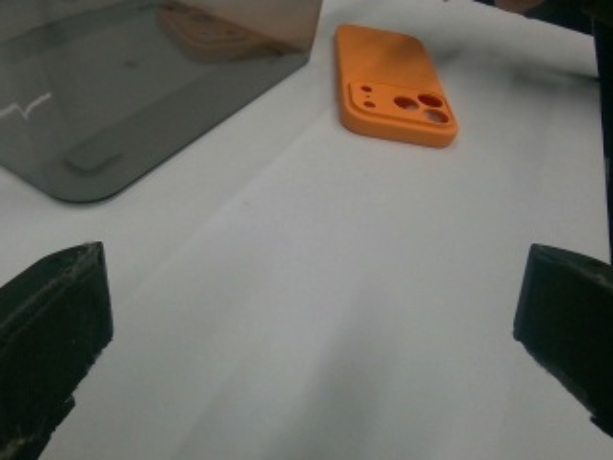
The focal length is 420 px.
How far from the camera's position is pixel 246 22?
0.212m

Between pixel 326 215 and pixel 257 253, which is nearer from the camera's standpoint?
pixel 257 253

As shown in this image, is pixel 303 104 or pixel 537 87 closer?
pixel 303 104

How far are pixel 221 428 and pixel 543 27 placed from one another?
54.6 centimetres

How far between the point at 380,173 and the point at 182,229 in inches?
4.58

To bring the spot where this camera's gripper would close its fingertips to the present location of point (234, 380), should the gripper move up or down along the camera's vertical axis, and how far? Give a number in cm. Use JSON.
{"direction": "down", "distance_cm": 4.5}

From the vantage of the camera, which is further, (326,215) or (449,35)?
(449,35)

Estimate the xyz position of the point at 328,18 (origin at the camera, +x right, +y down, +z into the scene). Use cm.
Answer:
(2.0, -19.7, 38.8)

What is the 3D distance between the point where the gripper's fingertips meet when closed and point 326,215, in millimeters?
93

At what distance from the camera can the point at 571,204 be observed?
25.5cm

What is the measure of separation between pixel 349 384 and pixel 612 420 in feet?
0.286

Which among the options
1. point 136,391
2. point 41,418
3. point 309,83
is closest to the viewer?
point 41,418

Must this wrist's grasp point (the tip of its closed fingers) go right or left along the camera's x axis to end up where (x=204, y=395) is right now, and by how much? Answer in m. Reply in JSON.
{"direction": "left", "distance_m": 0.036}

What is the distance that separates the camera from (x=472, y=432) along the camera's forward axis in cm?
14.7

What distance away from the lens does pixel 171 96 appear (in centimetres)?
18.6

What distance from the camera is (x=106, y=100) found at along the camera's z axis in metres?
0.153

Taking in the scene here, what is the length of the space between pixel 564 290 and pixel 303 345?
95 millimetres

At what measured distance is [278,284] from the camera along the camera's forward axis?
6.74 inches

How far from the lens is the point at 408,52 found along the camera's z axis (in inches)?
13.23

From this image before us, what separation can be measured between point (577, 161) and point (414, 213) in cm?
14.9

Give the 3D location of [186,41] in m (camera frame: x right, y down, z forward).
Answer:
(-0.053, -0.083, 0.178)

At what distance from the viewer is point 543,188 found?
260 mm

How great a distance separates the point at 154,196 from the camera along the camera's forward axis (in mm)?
190

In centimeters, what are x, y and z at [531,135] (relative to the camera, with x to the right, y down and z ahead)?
(15.8, -6.7, 30.4)

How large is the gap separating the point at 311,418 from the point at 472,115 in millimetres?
252

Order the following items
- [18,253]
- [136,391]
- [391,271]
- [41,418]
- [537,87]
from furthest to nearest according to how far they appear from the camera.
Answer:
[537,87]
[391,271]
[18,253]
[136,391]
[41,418]

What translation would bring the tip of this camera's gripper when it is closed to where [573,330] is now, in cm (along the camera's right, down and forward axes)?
(4.6, 1.2, -3.5)
